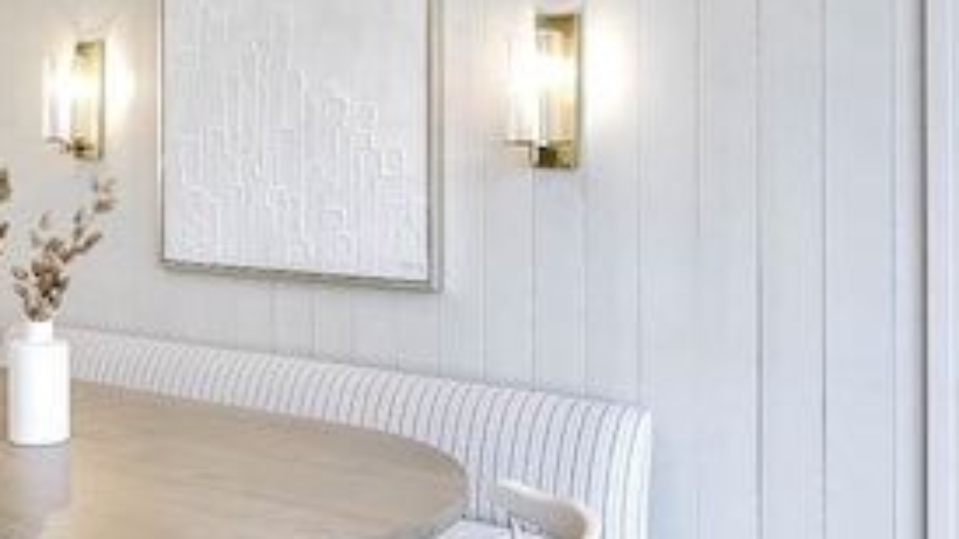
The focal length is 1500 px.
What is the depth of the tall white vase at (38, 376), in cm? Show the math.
Edges: (38, 320), (38, 447)
Actual size ~ 25.8 cm
Size in the image = 447 - 320 = 127 px
Depth = focal length * actual size / size in the image = 1500 * 25.8 / 127 = 304.7 cm
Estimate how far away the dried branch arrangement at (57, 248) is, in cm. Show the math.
Edges: (109, 175), (24, 321)
Actual size ~ 33.4 cm
Size in the image = sqrt((109 - 24)**2 + (321 - 175)**2) = 169 px
Depth = focal length * actual size / size in the image = 1500 * 33.4 / 169 = 296.4 cm
